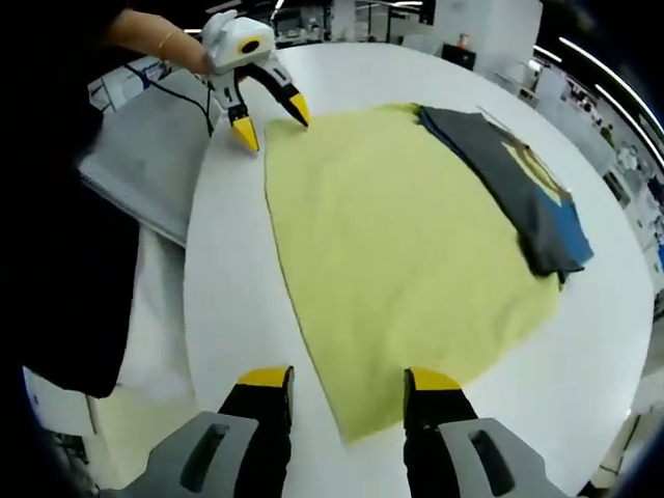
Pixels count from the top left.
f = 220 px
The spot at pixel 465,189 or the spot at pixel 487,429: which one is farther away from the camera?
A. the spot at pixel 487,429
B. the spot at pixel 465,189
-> B
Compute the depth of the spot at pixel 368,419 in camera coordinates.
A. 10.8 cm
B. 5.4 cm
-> A
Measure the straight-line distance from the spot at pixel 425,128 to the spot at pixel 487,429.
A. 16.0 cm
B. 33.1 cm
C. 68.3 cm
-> B
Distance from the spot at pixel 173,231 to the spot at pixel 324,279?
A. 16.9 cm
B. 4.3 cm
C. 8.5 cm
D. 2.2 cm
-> A
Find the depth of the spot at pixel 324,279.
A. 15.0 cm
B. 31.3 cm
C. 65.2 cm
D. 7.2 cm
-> A
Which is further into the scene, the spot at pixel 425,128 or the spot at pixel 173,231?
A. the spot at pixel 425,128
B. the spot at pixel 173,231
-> A
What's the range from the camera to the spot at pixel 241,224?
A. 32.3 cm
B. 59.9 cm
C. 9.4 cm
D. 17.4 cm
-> D
